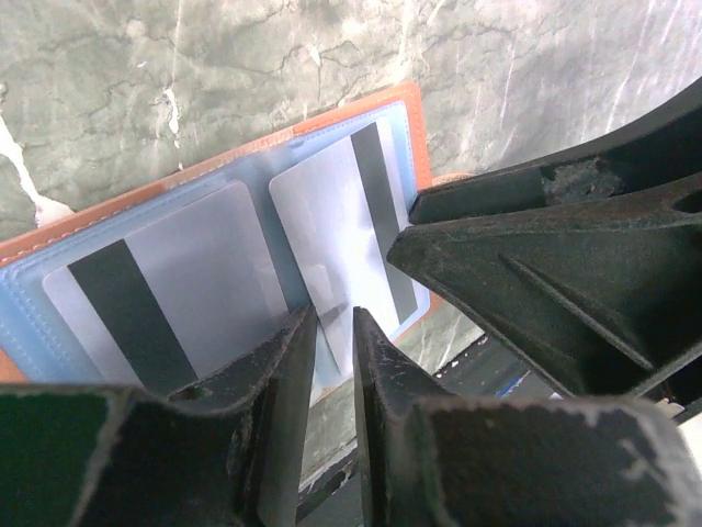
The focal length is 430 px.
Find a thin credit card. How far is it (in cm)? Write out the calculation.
Location: (179, 296)
Edges: (82, 346), (268, 254)
Size in the image = √((268 − 82)² + (346 − 254)²) = 208 px
Real size ≈ 5.6 cm
Distance = focal length × real size ÷ size in the image = 430 × 5.6 ÷ 208 = 11.6 cm
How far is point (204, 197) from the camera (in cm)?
12.0
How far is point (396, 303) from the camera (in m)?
0.187
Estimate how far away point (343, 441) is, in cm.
19.9
